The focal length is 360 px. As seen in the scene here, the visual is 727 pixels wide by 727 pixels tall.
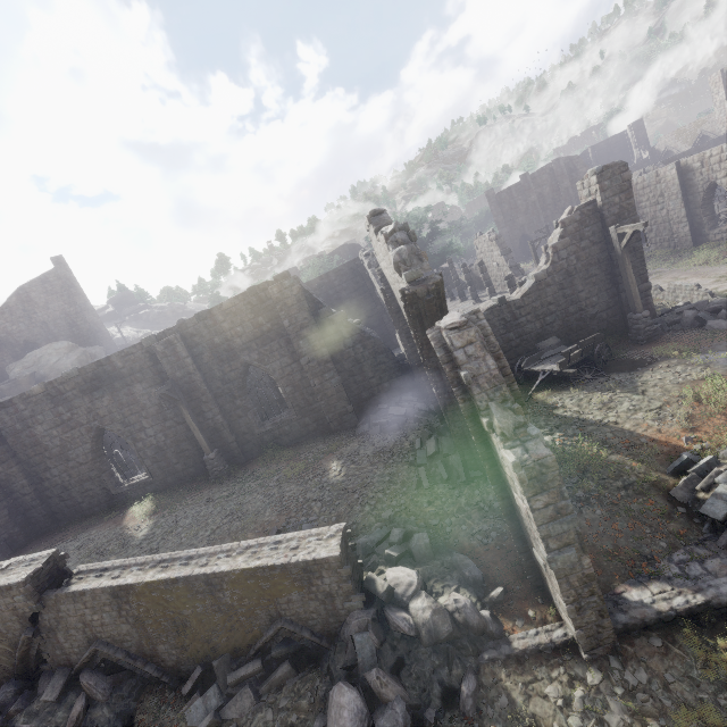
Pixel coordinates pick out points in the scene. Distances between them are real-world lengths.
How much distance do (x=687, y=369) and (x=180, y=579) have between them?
1499 centimetres

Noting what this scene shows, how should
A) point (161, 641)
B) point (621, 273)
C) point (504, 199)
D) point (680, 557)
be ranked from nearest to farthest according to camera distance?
point (680, 557) < point (161, 641) < point (621, 273) < point (504, 199)

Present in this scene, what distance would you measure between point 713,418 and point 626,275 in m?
7.16

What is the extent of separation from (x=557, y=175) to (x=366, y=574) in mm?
58924

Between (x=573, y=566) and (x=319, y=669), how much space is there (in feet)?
17.2

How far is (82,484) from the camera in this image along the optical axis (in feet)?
56.1

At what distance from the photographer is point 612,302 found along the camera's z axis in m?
16.2

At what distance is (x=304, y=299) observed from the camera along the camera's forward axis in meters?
15.4

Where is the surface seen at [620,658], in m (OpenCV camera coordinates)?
(4.16, 4.76, 5.87)

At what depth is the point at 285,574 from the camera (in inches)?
275

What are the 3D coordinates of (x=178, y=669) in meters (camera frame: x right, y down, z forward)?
(-3.92, 6.49, 7.71)

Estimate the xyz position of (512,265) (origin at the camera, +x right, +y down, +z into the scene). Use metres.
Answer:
(10.86, -7.15, 26.44)

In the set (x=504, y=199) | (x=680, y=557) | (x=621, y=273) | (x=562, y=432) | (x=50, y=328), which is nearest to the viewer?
(x=680, y=557)

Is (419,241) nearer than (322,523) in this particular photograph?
No

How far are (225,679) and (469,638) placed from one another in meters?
4.90

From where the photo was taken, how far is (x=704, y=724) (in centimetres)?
498

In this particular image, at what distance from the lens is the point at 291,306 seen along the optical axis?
1540cm

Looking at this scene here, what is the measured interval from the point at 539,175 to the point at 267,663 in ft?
201

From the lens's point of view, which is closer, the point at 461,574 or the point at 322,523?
the point at 461,574

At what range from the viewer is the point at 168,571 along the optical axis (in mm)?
7574

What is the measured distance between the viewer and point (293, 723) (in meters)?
6.52

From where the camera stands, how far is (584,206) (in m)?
15.3
